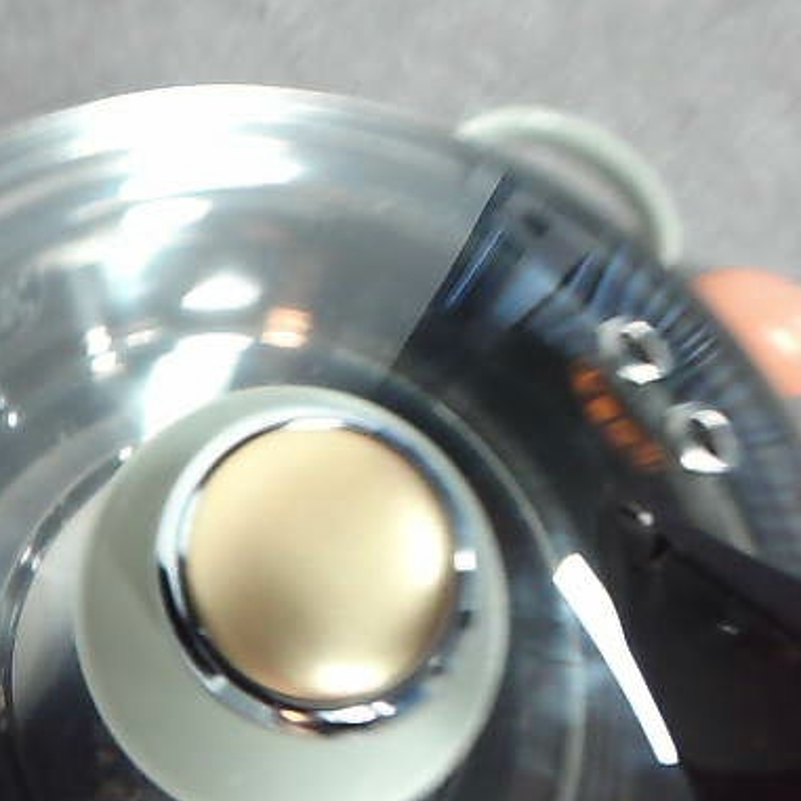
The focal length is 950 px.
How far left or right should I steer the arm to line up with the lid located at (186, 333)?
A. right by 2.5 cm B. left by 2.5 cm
B
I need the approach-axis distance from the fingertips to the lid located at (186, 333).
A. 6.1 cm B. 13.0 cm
B
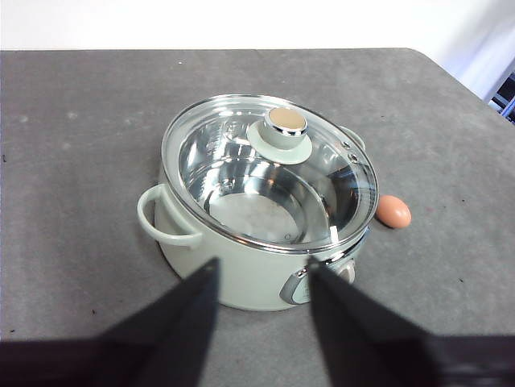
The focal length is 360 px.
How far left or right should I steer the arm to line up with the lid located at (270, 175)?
right by 1.0 cm
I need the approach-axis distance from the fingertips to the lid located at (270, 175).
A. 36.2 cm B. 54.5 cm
A
